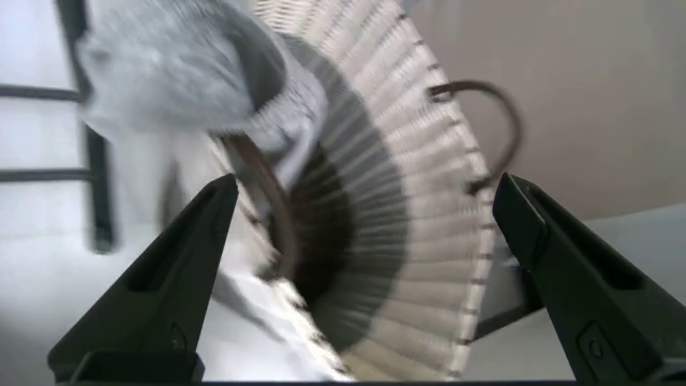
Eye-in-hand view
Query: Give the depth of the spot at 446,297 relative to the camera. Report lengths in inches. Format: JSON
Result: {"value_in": 17.2}
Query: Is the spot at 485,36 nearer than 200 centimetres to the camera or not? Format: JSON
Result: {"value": true}
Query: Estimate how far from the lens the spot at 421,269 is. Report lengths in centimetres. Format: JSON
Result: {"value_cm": 49.9}
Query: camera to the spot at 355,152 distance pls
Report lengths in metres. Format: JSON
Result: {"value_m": 0.585}
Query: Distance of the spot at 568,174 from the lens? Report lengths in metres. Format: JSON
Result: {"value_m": 0.849}
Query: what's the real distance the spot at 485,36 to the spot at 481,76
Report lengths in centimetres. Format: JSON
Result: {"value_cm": 11.0}
